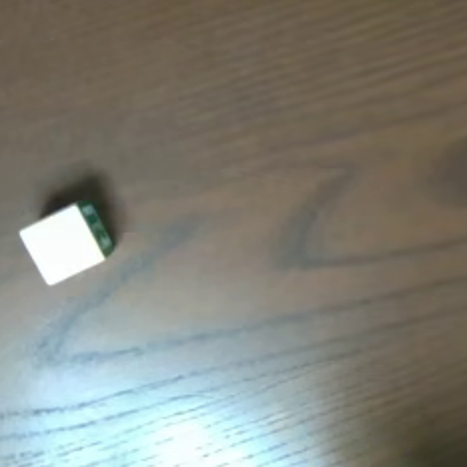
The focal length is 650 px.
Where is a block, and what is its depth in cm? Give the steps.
Pixel: (69, 243)
Edge pixels: (34, 259), (102, 225)
Size in the image = sqrt((102 - 34)^2 + (259 - 225)^2) = 76 px
Physical size ≈ 3.5 cm
Depth = focal length * physical size / size in the image = 650 * 3.5 / 76 = 29.9 cm
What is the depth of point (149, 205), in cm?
33.7
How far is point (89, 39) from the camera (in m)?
0.320
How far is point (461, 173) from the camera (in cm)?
34.7
